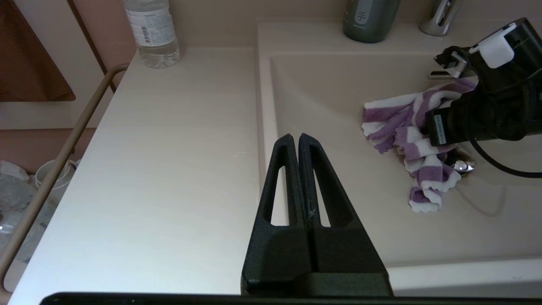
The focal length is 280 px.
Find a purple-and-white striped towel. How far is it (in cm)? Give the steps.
Position in the image: (394, 115)
Endpoints: (415, 94), (441, 199)
Size in the image = sqrt((441 - 415)^2 + (199 - 94)^2) = 108 px
Physical size: about 16.2 cm
Depth = focal length * physical size / size in the image = 280 * 16.2 / 108 = 42.0 cm
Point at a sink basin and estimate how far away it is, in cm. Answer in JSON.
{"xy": [479, 235], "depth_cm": 36.2}
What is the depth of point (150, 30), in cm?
42.1
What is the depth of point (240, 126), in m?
0.392
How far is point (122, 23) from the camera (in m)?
0.494
